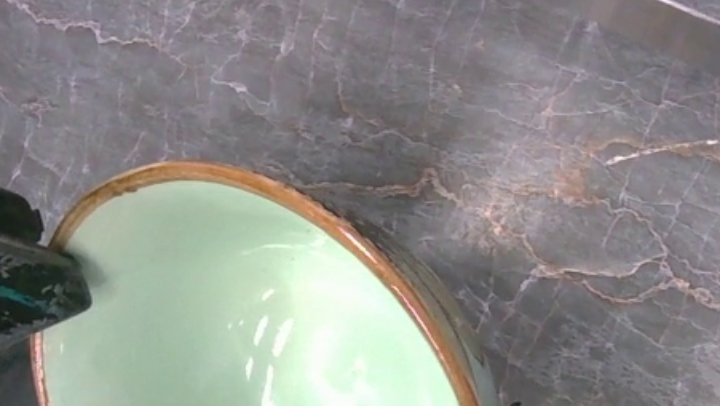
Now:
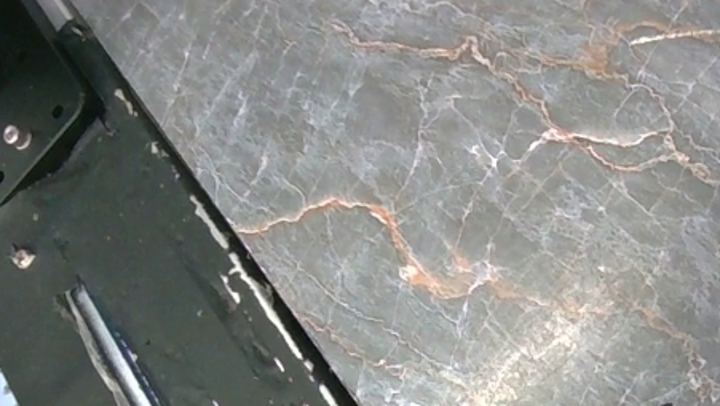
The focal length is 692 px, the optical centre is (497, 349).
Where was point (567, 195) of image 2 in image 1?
[571, 335]
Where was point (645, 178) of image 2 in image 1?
[648, 309]
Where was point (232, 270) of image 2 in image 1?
out of view
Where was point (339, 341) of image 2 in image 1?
out of view
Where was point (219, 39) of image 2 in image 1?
hidden
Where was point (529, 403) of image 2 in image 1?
out of view
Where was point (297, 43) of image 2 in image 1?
hidden
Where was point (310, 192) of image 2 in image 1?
hidden
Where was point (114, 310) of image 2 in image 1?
out of view
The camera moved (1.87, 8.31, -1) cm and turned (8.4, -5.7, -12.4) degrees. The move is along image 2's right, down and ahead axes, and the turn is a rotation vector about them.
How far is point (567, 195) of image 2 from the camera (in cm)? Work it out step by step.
In image 1: (571, 335)
Lens distortion: small
Without the rotation = (571, 335) rotated by (-8.4, 5.7, 12.4) degrees = (632, 461)
Parallax in y = 461 - 195 = 266 px
Pixels from centre = 461 - 349 = 112 px
Depth = (focal length * move down - pixels from centre * move ahead) / parallax = (692 * 8.31 - 112 * (-1)) / 266 = (5750.52 - (-112)) / 266 = 5862.52 / 266 = 22.0 cm
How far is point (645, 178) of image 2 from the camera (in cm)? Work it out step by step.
In image 1: (648, 309)
Lens distortion: small
Without the rotation = (648, 309) rotated by (-8.4, 5.7, 12.4) degrees = (717, 452)
Parallax in y = 452 - 178 = 274 px
Pixels from centre = 452 - 349 = 103 px
Depth = (focal length * move down - pixels from centre * move ahead) / parallax = (692 * 8.31 - 103 * (-1)) / 274 = (5750.52 - (-103)) / 274 = 5853.52 / 274 = 21.4 cm
